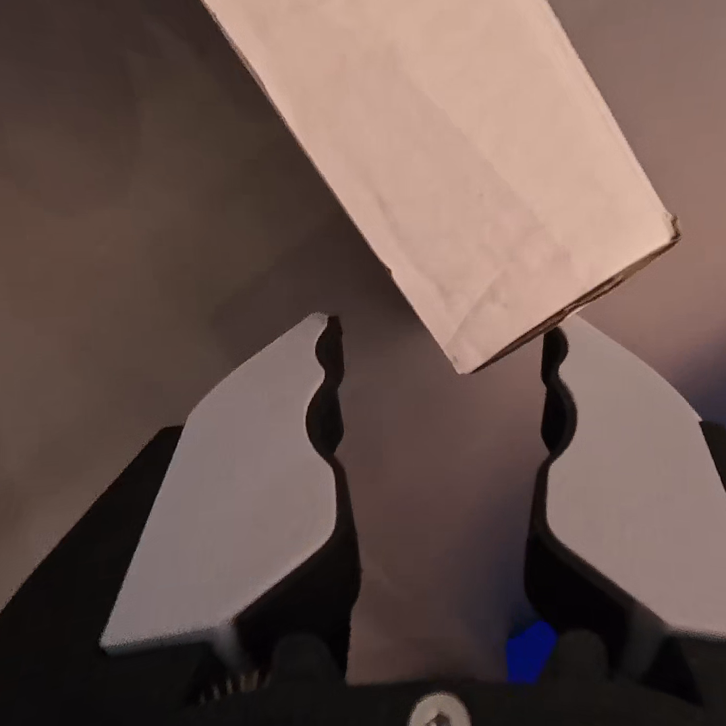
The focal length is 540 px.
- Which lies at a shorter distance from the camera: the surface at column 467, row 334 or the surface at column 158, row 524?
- The closer one is the surface at column 158, row 524.
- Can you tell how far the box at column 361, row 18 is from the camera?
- I'd estimate 9.5cm.
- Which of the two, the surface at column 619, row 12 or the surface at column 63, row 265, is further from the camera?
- The surface at column 63, row 265 is further away.
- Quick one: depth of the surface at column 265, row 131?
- Somewhere near 20.5cm.
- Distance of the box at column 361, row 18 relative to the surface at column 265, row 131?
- roughly 11.8cm
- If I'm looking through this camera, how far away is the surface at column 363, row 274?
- It's roughly 21.1cm from the lens.
